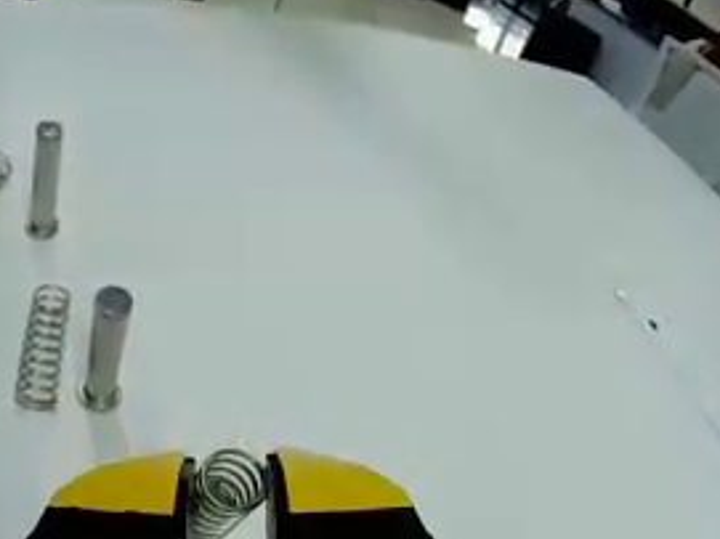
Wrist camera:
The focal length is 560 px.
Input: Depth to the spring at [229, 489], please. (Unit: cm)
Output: The spring at [229, 489] sits about 12.1 centimeters away.
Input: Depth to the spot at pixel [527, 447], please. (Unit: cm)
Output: The spot at pixel [527, 447] sits about 26.8 centimeters away.
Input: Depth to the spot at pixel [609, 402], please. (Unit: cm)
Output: The spot at pixel [609, 402] sits about 32.2 centimeters away.
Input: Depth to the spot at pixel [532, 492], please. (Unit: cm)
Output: The spot at pixel [532, 492] sits about 24.9 centimeters away.
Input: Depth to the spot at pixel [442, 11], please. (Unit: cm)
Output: The spot at pixel [442, 11] sits about 463.8 centimeters away.
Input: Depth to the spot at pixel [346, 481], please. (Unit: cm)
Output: The spot at pixel [346, 481] sits about 9.7 centimeters away.
